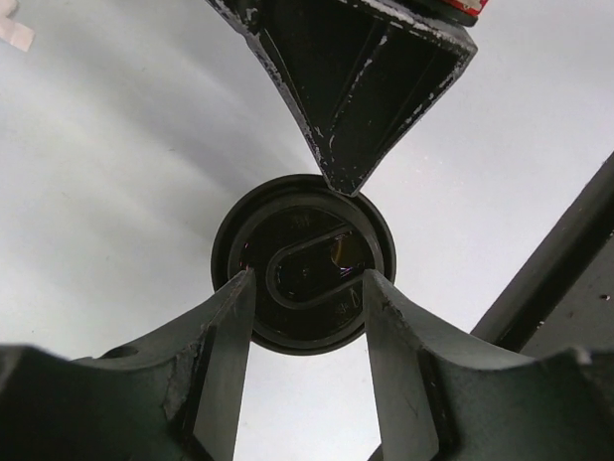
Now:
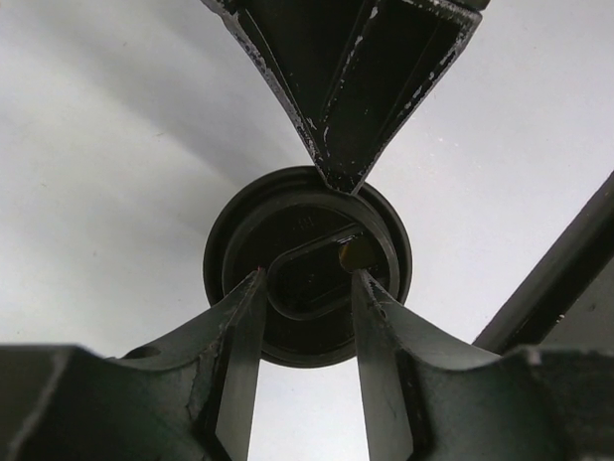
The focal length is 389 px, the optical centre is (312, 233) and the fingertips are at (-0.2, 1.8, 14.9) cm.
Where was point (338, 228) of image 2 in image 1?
[331, 227]
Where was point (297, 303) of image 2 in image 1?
[293, 294]
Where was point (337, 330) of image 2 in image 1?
[329, 318]
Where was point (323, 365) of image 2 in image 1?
[316, 350]
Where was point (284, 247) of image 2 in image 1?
[283, 243]
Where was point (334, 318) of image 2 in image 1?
[326, 308]
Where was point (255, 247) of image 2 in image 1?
[257, 243]
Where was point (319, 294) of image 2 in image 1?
[313, 282]
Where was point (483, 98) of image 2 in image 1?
[464, 121]
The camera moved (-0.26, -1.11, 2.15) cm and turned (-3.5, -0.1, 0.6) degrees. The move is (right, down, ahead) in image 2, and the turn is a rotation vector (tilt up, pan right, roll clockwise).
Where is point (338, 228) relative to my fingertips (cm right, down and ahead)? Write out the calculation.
Match in image 1: (331, 227)
Lens distortion: small
Without the rotation = (331, 227) rotated by (3.5, 0.1, -0.6) degrees = (332, 203)
Parallax in y = 203 - 228 = -25 px
Pixels from centre = 203 - 233 = -30 px
Depth = (focal length * move down - pixels from centre * move ahead) / parallax = (389 * (-1.11) - (-30) * 2.15) / (-25) = (-431.79 - (-64.5)) / (-25) = -367.29 / (-25) = 14.7 cm
Right of the camera = (x - centre x) * depth / focal length = (338 - 312) * 14.7 / 389 = 1.0 cm
Down from the camera = (y - centre y) * depth / focal length = (228 - 233) * 14.7 / 389 = -0.2 cm
From the fingertips = (right, down, depth) - fingertips = (1.0, -0.2, 14.7) - (-0.2, 1.8, 14.9) = (1.2, -2.0, -0.2) cm
Between the fingers? maybe
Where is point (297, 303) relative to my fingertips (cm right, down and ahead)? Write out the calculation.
Match in image 1: (293, 294)
Lens distortion: small
Without the rotation = (293, 294) rotated by (3.5, 0.1, -0.6) degrees = (294, 270)
Parallax in y = 270 - 303 = -33 px
Pixels from centre = 270 - 233 = 37 px
Depth = (focal length * move down - pixels from centre * move ahead) / parallax = (389 * (-1.11) - 37 * 2.15) / (-33) = (-431.79 - 79.55) / (-33) = -511.34 / (-33) = 15.5 cm
Right of the camera = (x - centre x) * depth / focal length = (297 - 312) * 15.5 / 389 = -0.6 cm
Down from the camera = (y - centre y) * depth / focal length = (303 - 233) * 15.5 / 389 = 2.8 cm
From the fingertips = (right, down, depth) - fingertips = (-0.6, 2.8, 15.5) - (-0.2, 1.8, 14.9) = (-0.4, 1.0, 0.6) cm
Between the fingers? maybe
